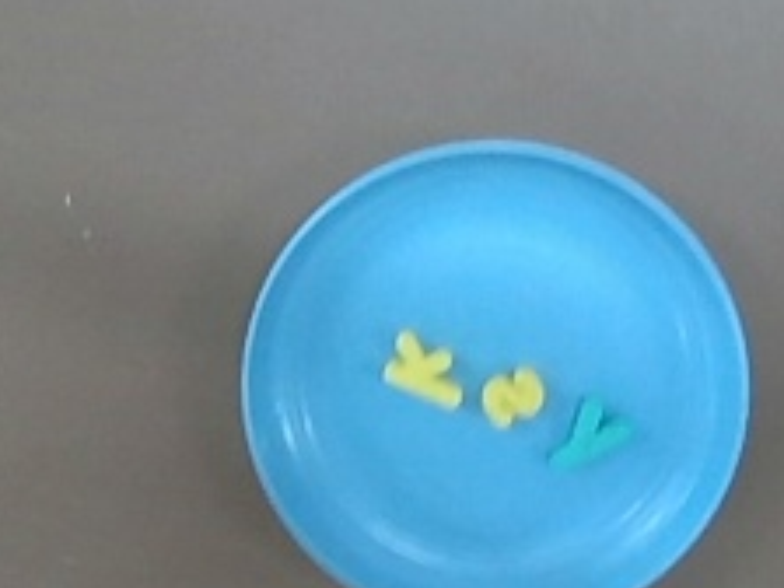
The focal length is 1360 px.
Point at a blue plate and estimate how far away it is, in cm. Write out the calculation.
Position in the image: (502, 474)
Edges: (243, 386), (747, 386)
Apparent span = 747 - 243 = 504 px
Actual span ≈ 19.7 cm
Depth = focal length · actual span / apparent span = 1360 · 19.7 / 504 = 53.2 cm
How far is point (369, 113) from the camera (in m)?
0.541
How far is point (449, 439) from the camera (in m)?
0.556
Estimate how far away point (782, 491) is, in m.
0.552
